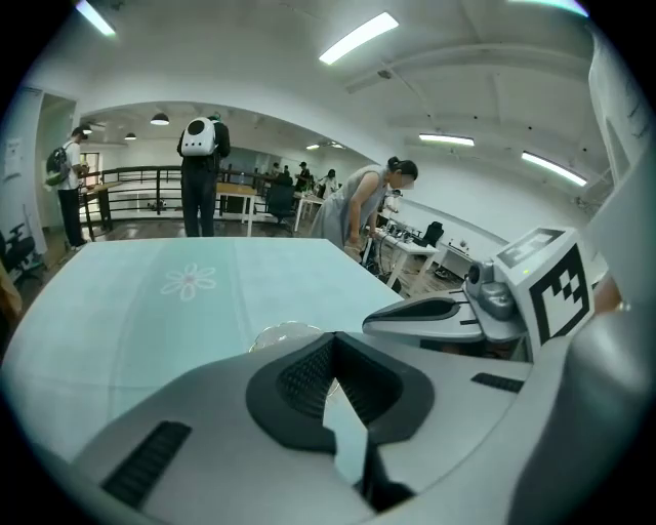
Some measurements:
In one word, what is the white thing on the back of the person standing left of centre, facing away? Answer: Backpack
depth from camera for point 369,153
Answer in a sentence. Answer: I'd estimate 133.6 in.
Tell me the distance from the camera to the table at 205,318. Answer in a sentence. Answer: The table at 205,318 sits about 10.3 in away.
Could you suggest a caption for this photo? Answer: A wide-angle gripper view of a busy white-walled workspace with several people in it.
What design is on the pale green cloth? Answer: It has a white outline of a flower with several petals.
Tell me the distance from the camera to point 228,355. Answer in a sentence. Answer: That's 8.7 in.
